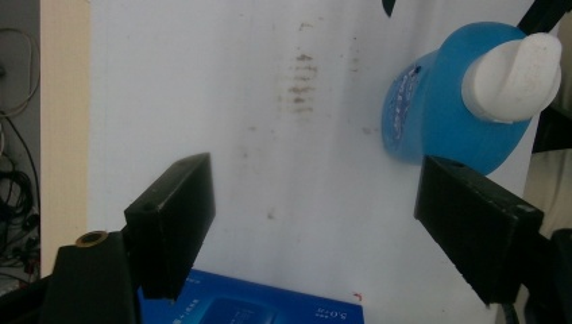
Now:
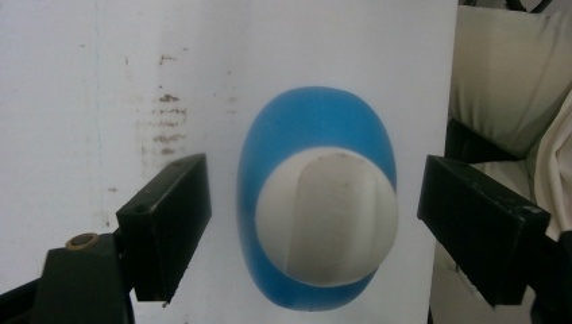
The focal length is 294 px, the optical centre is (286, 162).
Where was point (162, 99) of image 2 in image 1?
[298, 58]
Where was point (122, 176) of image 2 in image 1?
[260, 118]
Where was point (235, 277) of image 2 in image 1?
[343, 206]
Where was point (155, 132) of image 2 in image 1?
[290, 84]
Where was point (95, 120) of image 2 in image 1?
[244, 73]
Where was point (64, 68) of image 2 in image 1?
[225, 32]
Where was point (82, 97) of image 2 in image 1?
[237, 55]
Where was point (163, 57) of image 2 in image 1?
[303, 24]
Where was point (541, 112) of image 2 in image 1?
out of view
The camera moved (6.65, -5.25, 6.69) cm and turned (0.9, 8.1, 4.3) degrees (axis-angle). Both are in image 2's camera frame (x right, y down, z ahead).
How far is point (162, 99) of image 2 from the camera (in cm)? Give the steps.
Match in image 1: (298, 58)
Lens distortion: small
Without the rotation = (298, 58) rotated by (-0.9, -8.1, -4.3) degrees = (249, 64)
Disparity in x = 249 − 162 = 87 px
Pixels from centre = 249 − 286 = -37 px
Depth = (focal length × move right − pixels from centre × move ahead) / disparity = (294 × 6.65 − (-37) × 6.69) / 87 = (1955.1 − (-247.53)) / 87 = 2202.63 / 87 = 25.3 cm
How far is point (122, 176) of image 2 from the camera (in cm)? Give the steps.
Match in image 1: (260, 118)
Lens distortion: small
Without the rotation = (260, 118) rotated by (-0.9, -8.1, -4.3) degrees = (214, 125)
Disparity in x = 214 − 122 = 92 px
Pixels from centre = 214 − 286 = -72 px
Depth = (focal length × move right − pixels from centre × move ahead) / disparity = (294 × 6.65 − (-72) × 6.69) / 92 = (1955.1 − (-481.68)) / 92 = 2436.78 / 92 = 26.5 cm
